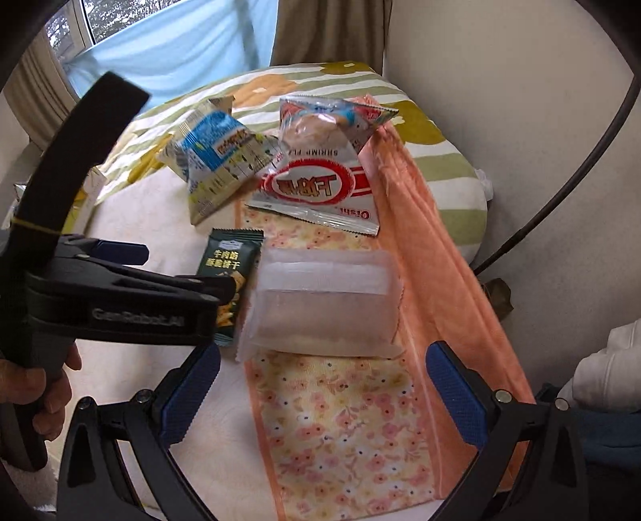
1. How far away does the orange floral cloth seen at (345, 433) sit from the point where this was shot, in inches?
Its depth is about 5in.
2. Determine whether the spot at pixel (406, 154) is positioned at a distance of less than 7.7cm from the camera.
Nope
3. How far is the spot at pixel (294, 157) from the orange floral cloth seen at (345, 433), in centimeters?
About 19cm apart.
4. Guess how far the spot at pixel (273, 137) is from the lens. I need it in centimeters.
Approximately 20cm.
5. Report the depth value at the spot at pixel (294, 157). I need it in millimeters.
Close to 167mm.
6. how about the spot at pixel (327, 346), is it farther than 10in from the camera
Nope
